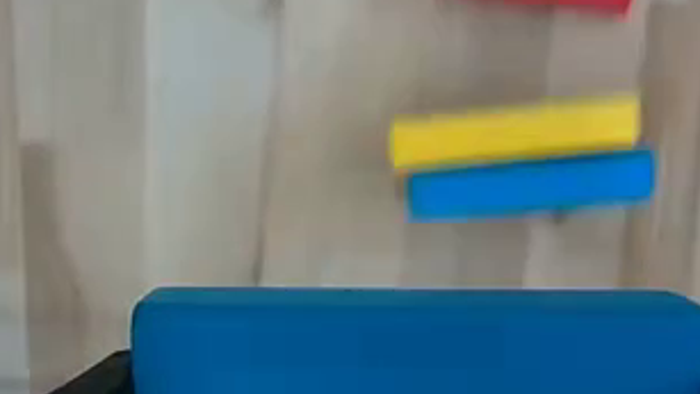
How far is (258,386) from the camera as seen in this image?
9.5 centimetres

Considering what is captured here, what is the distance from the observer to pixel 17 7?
25.2 cm

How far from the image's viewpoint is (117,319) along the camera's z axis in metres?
0.27

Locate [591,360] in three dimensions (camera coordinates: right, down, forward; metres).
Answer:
(0.030, 0.021, 0.092)

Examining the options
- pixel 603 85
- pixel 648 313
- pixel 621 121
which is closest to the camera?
pixel 648 313

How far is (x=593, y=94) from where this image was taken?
0.25 m

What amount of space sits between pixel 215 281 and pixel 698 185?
17.1 cm

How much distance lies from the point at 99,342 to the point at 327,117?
11.7 centimetres

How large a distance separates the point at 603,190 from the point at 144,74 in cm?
15.4

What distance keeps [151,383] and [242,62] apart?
0.17 metres

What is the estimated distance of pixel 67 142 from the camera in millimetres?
258

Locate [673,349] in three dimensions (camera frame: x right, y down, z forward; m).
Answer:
(0.041, 0.019, 0.091)

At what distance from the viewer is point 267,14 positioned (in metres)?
0.25

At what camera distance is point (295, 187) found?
0.844 feet

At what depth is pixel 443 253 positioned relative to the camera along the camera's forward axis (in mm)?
258

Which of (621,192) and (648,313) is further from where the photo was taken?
(621,192)

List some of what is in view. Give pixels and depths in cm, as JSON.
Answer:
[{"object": "blue block", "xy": [420, 388], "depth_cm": 9.4}, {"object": "yellow block", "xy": [516, 130], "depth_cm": 22.7}]

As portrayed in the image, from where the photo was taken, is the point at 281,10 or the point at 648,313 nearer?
the point at 648,313
